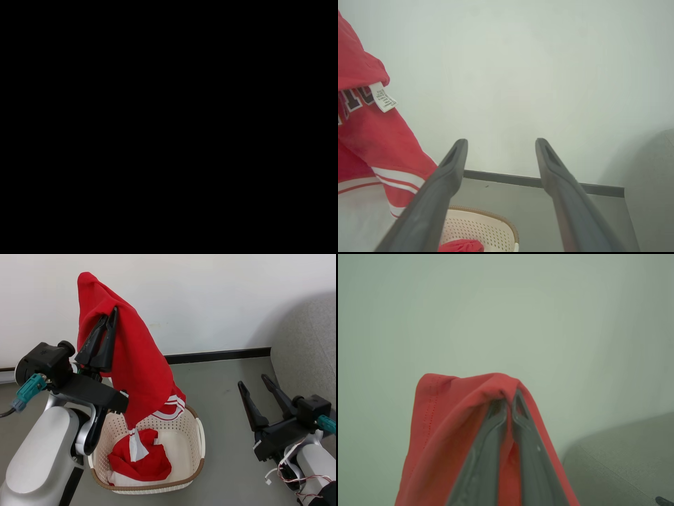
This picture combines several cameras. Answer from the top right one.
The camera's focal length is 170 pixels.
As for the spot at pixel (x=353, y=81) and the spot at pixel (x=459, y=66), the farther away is the spot at pixel (x=459, y=66).
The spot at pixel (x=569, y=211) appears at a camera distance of 6.2 cm.
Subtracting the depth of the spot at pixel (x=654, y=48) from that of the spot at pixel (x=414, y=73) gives 27.0 cm.
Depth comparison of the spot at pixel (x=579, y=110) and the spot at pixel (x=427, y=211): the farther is the spot at pixel (x=579, y=110).
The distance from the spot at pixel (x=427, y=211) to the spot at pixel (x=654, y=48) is 50.2 cm.
